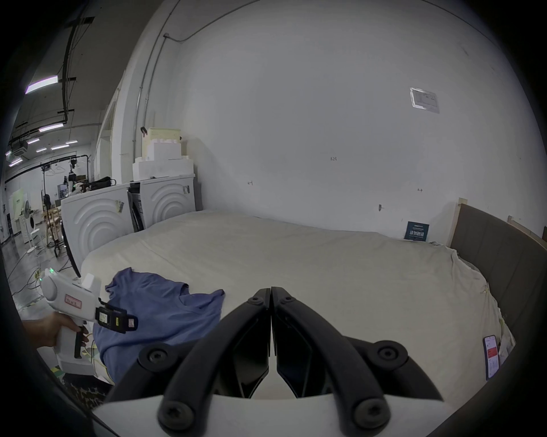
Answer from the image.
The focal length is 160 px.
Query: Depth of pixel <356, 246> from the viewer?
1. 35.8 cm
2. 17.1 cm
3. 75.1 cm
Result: 3
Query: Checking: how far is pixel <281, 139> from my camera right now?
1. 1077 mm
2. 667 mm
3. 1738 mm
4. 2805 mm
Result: 1
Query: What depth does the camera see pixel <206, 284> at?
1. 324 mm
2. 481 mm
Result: 2
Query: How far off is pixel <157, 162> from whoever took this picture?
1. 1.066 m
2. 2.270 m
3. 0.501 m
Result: 1
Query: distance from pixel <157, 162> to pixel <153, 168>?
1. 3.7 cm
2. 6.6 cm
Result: 2
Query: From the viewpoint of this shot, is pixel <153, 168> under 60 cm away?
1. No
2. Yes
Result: 1
